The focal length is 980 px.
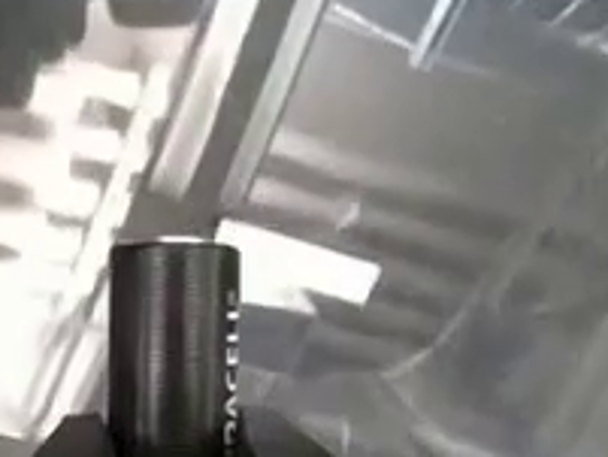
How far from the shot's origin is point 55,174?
0.656ft

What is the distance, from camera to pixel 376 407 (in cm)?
25.6

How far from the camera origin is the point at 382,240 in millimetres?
234

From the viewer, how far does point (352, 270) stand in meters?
0.23

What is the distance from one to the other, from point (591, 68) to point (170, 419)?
0.537 feet

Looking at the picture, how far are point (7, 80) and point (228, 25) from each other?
0.04 m

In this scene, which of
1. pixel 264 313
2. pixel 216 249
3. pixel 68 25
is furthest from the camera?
pixel 264 313

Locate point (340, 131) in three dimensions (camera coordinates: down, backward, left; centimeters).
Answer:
(-2.0, -21.8, -0.7)

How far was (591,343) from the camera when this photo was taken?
26.8 cm

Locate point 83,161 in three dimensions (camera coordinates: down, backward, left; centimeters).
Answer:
(-1.4, -20.1, 4.6)

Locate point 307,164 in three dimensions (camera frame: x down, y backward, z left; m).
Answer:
(-0.014, -0.218, 0.000)

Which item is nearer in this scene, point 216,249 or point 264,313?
point 216,249

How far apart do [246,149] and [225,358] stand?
0.12m

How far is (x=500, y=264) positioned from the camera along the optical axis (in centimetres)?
24.8

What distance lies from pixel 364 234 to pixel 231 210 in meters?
0.03

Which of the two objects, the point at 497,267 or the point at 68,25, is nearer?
the point at 68,25

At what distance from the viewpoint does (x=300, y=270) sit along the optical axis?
0.756ft

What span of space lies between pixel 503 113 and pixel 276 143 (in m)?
0.05

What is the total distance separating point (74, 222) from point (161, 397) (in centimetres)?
12.0

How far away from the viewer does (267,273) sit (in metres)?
0.23

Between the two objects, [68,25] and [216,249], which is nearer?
[216,249]

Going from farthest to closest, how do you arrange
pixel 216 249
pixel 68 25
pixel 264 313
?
1. pixel 264 313
2. pixel 68 25
3. pixel 216 249

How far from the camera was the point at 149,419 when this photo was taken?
93 mm
